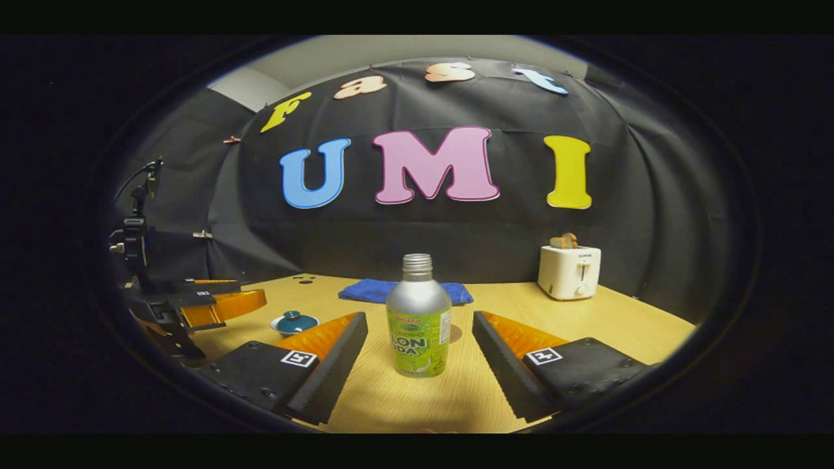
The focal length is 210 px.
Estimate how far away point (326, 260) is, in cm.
74.0
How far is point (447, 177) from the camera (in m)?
0.575
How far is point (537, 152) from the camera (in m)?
0.489
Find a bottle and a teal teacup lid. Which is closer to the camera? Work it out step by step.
Bottle: pixel (418, 303), depth ≈ 19.6 cm
Teal teacup lid: pixel (290, 324), depth ≈ 26.7 cm
Compare the depths: 19.6 < 26.7
Closer to the camera: bottle
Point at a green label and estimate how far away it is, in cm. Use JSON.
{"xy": [418, 331], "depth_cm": 19.6}
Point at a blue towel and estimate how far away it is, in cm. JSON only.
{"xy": [372, 290], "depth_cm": 52.2}
